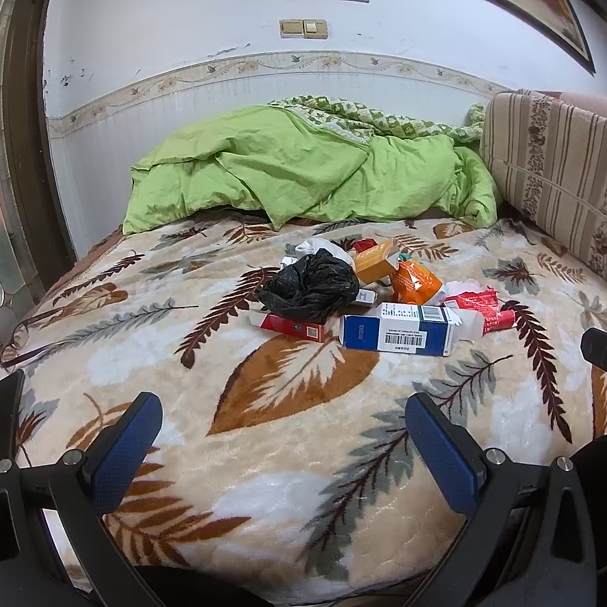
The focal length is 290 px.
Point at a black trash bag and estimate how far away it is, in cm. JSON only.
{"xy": [309, 289], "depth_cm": 26.7}
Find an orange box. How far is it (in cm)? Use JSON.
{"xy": [377, 262], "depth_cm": 30.1}
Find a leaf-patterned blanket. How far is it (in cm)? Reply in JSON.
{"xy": [281, 479], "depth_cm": 16.9}
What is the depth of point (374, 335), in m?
0.27
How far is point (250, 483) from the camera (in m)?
0.17
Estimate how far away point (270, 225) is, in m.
0.65
